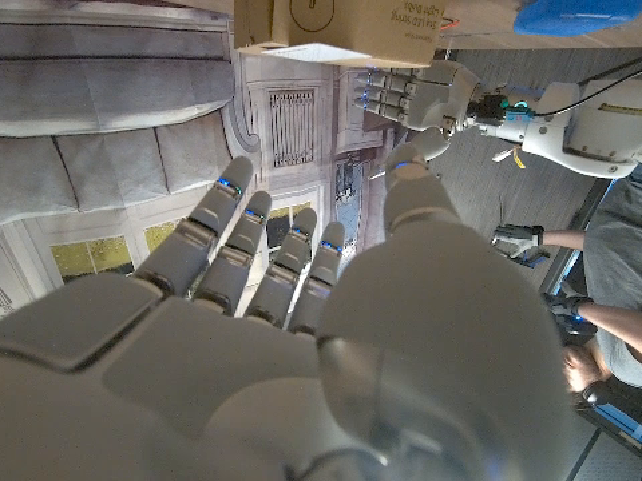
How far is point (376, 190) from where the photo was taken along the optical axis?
3.655 ft

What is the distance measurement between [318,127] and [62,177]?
0.63 meters

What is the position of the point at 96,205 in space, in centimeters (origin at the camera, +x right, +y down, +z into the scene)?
(-48.6, -7.0, 62.3)

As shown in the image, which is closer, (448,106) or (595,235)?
(448,106)

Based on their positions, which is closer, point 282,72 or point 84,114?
point 84,114

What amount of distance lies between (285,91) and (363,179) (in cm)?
39.2

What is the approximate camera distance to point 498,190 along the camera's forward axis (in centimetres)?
194.4

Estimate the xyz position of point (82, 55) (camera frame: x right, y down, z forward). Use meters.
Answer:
(-0.440, -0.314, 0.534)

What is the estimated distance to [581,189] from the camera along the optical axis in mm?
1644

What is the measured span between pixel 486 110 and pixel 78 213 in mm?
790

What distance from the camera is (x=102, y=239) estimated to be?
64.8 cm

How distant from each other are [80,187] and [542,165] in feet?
6.91

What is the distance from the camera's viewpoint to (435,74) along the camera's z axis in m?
0.45

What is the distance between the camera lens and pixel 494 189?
195.8 cm

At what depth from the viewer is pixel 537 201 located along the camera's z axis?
1807 mm

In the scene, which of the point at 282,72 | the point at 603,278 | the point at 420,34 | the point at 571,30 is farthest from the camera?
the point at 603,278

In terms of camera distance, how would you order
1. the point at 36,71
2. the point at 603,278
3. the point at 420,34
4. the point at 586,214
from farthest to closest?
the point at 586,214 > the point at 603,278 > the point at 36,71 > the point at 420,34

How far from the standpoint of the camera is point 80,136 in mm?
573

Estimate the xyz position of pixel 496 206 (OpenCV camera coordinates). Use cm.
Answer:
(111.8, -19.9, 197.1)

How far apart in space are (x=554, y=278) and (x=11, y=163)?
7.799ft

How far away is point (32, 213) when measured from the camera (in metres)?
0.58

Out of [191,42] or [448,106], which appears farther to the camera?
[191,42]

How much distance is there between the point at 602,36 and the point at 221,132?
745 mm
